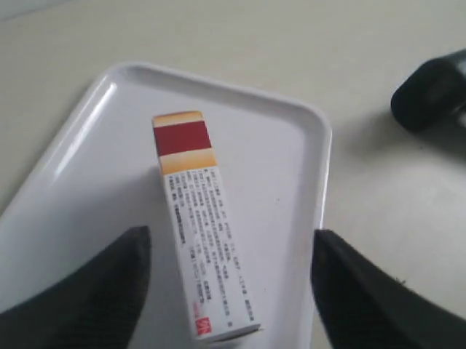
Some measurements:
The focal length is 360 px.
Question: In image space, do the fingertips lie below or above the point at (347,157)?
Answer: below

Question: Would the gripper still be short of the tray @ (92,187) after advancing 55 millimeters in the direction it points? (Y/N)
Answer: Y

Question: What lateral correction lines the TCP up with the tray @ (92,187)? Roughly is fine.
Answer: 4 inches to the left

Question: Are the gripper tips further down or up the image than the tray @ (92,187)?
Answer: down

